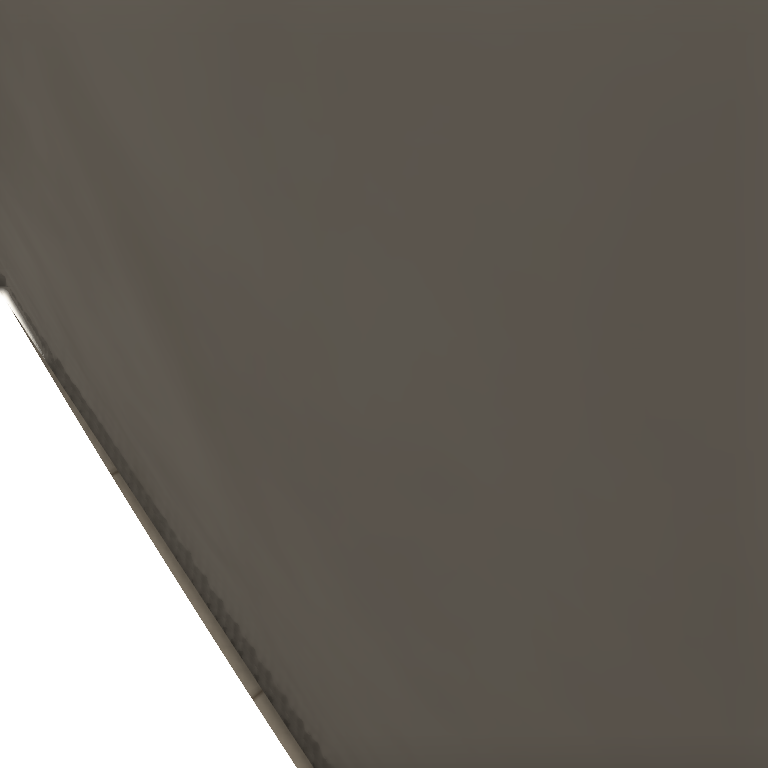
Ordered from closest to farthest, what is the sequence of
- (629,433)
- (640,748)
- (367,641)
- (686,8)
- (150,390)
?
(686,8) < (629,433) < (640,748) < (367,641) < (150,390)

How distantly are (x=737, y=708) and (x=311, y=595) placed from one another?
14.21 inches

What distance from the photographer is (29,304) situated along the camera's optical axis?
114.4 cm

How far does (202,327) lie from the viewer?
35.6 centimetres

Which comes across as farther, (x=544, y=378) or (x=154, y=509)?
(x=154, y=509)

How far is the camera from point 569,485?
16.4 cm

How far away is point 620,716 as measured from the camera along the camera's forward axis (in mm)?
202

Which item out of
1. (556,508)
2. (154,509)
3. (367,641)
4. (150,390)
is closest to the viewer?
(556,508)

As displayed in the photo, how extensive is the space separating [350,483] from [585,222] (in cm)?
19.6

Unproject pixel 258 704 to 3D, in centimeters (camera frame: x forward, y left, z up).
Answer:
(125.0, 25.7, -65.7)

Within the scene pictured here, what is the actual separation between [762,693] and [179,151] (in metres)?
0.272

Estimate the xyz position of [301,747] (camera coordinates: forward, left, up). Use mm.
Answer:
(1204, 163, -717)

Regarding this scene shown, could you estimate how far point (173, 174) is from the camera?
0.276 meters

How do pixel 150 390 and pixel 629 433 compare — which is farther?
pixel 150 390

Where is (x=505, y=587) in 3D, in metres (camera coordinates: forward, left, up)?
(0.221, -0.044, -0.074)

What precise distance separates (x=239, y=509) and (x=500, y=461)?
0.393 meters

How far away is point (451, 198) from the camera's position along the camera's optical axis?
14.6 centimetres

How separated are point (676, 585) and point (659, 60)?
11.8 cm

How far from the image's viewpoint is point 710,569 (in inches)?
5.49

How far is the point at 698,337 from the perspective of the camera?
0.373ft

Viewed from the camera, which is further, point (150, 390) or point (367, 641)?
point (150, 390)

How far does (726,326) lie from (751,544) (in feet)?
0.164

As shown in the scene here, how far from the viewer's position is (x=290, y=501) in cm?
39.0
